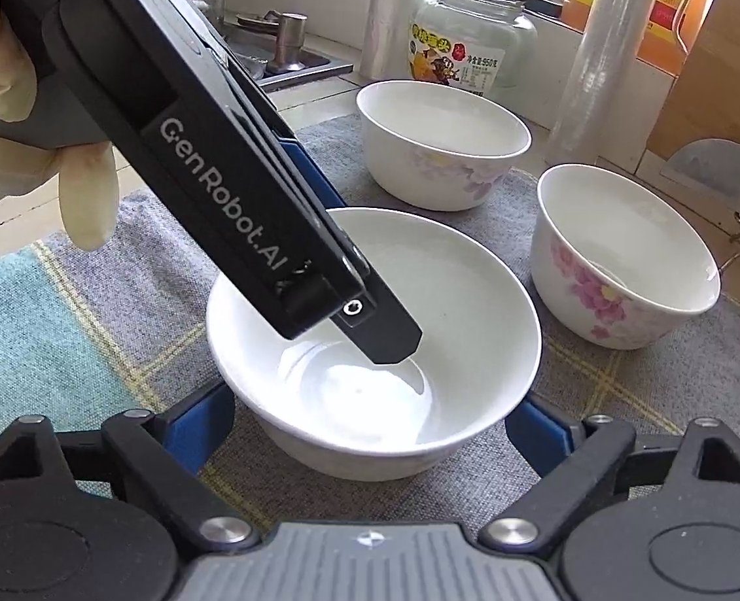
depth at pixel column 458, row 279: 7.5 in
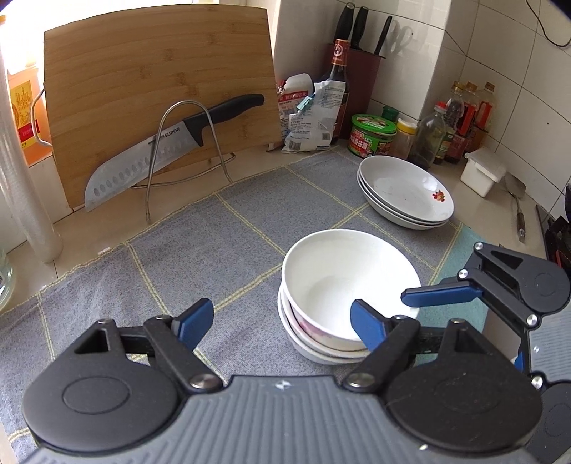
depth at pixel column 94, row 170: 10.7 in
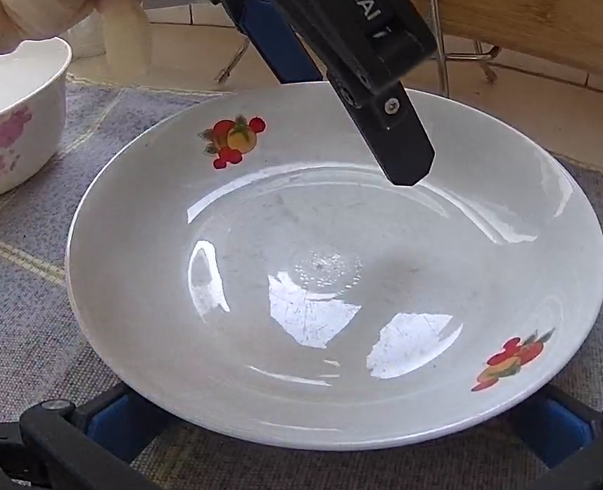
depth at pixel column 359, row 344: 6.4 in
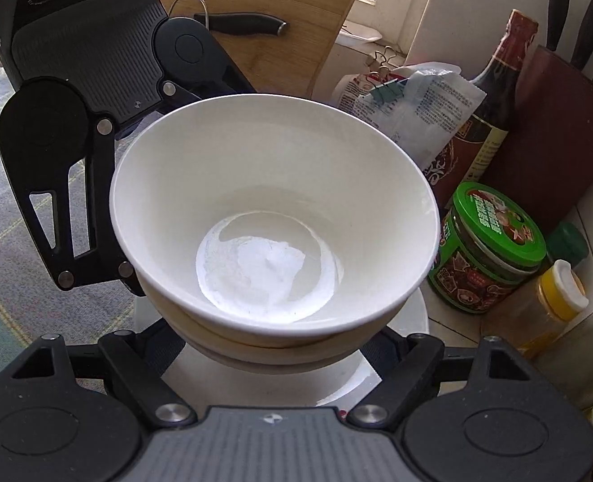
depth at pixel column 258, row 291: 4.9 in
